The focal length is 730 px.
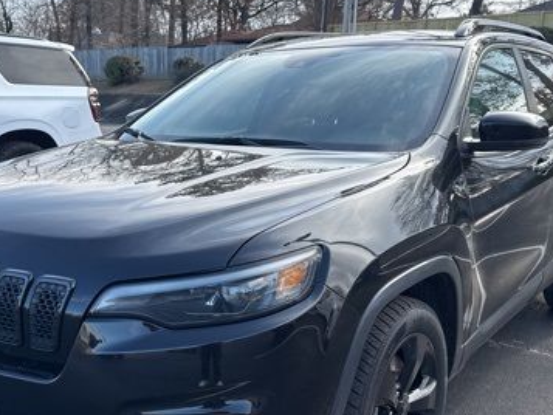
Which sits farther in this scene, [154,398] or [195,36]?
[195,36]

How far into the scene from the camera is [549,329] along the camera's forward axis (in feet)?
15.4

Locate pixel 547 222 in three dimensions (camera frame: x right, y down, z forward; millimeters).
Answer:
(1422, 81, 3906)

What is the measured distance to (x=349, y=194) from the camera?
236cm

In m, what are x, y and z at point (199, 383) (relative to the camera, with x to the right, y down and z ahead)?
(-0.20, 0.46, 1.88)

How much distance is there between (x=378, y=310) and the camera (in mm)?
2259

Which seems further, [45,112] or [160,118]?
[45,112]

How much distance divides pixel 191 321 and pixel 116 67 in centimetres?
3595

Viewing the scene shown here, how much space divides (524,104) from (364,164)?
1616 mm

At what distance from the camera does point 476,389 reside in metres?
3.76

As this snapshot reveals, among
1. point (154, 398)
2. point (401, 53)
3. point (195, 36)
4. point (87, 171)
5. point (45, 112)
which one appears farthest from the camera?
point (195, 36)

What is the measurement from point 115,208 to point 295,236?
564mm

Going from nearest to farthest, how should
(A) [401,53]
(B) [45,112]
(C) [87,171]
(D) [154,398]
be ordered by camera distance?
(D) [154,398] < (C) [87,171] < (A) [401,53] < (B) [45,112]

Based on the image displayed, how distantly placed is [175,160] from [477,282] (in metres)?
1.34

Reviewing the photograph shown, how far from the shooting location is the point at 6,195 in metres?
2.40

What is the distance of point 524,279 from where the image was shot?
12.0ft

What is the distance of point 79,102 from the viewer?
7985 millimetres

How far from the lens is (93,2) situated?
4855 centimetres

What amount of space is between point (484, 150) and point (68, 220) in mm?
1742

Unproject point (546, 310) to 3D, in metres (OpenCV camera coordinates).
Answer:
(1.85, 0.71, 5.06)

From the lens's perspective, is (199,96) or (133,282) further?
(199,96)

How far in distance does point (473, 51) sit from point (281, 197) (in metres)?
1.64

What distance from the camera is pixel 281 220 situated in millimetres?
2106
